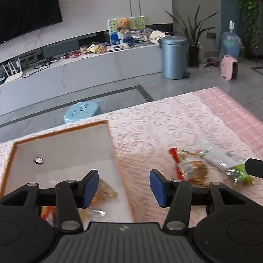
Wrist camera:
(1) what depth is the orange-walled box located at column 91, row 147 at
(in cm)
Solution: Approximately 38 centimetres.
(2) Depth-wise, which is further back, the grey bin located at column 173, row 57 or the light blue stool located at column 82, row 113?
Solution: The grey bin is deeper.
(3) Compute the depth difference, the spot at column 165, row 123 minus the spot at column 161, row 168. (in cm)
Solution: The gap is 12 centimetres.
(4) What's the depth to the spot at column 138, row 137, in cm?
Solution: 48 centimetres, roughly.
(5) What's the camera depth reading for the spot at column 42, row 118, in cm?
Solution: Roughly 138 centimetres from the viewpoint.
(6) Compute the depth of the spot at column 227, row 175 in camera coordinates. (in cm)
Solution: Looks like 35 centimetres.
